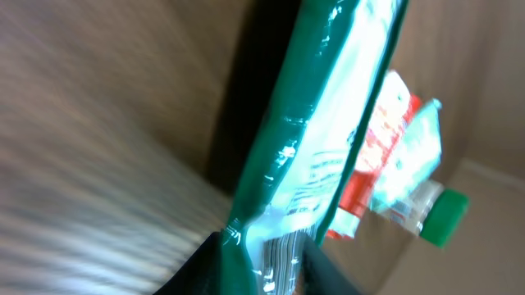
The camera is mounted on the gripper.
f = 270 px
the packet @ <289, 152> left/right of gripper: right
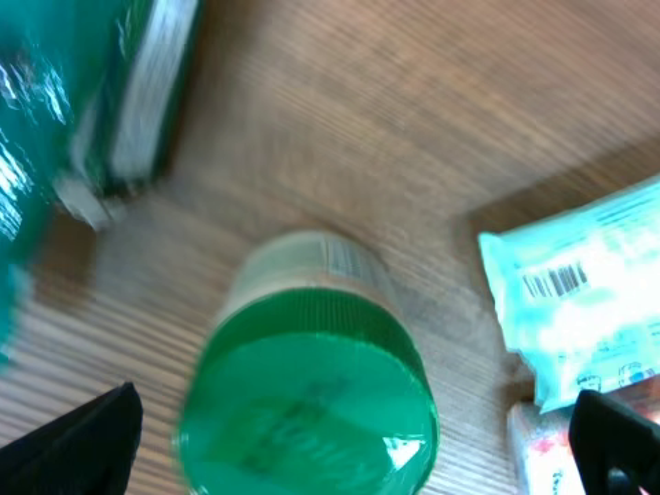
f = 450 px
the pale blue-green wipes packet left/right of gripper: right
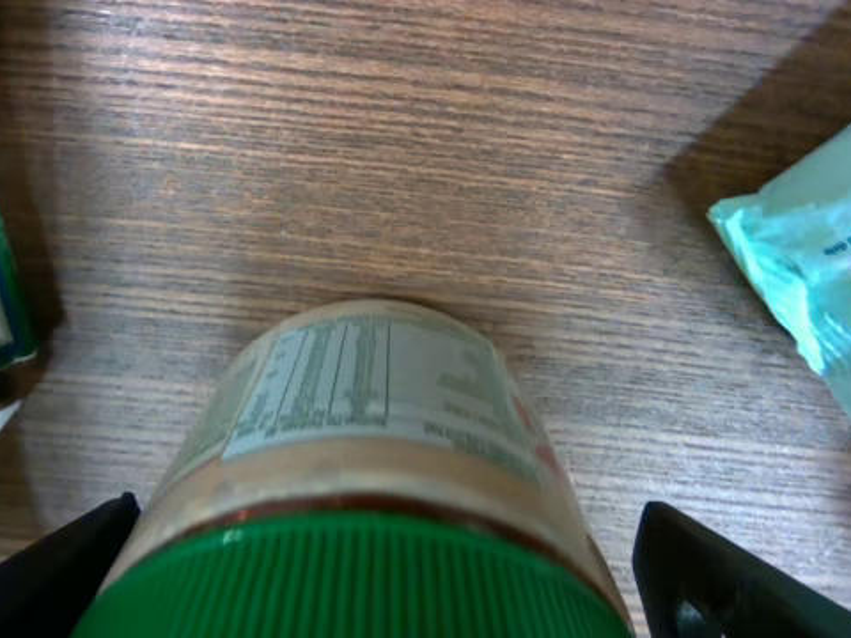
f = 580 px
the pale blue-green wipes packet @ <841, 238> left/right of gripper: right
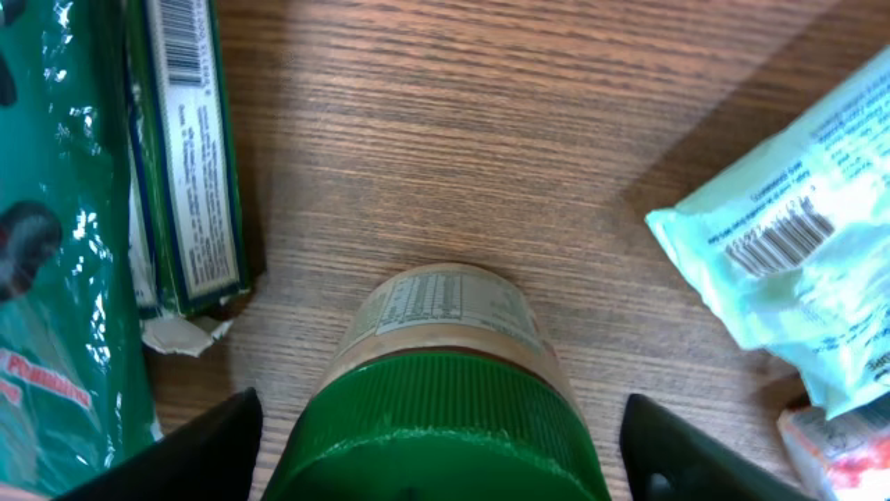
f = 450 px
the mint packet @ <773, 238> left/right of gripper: right
